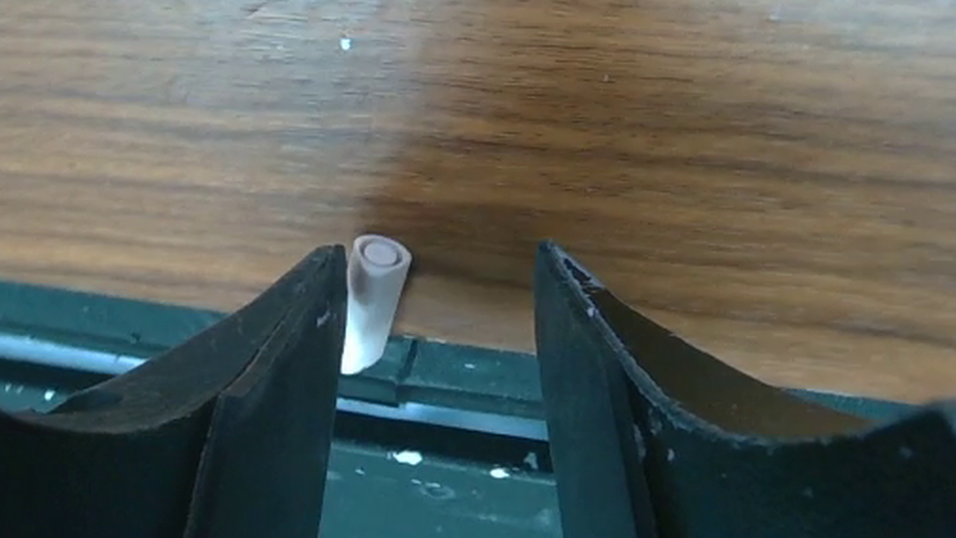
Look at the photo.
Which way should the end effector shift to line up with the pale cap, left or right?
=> Left
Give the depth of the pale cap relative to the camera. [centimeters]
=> 15.5 cm
